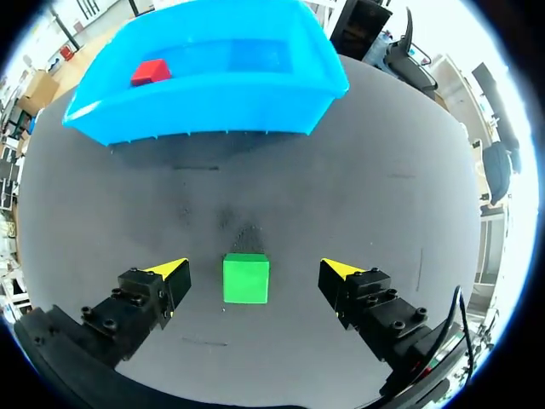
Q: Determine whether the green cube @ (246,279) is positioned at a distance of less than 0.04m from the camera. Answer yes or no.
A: No
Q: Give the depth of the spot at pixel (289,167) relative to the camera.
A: The distance from the camera to the spot at pixel (289,167) is 0.142m.
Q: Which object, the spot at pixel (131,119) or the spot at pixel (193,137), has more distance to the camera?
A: Of the spot at pixel (131,119) and the spot at pixel (193,137), the more distant from the viewpoint is the spot at pixel (193,137).
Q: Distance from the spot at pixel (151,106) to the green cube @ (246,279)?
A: From the green cube @ (246,279) to the spot at pixel (151,106) it is 0.127m.
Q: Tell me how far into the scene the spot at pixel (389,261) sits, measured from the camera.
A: The spot at pixel (389,261) appears at a camera distance of 0.137m.
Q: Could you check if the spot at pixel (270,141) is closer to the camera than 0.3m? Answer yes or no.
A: Yes
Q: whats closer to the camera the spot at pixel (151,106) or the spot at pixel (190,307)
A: Of the spot at pixel (151,106) and the spot at pixel (190,307), the camera is closer to the spot at pixel (151,106).
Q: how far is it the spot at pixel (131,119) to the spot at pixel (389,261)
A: The direct distance between the spot at pixel (131,119) and the spot at pixel (389,261) works out to 0.257m.
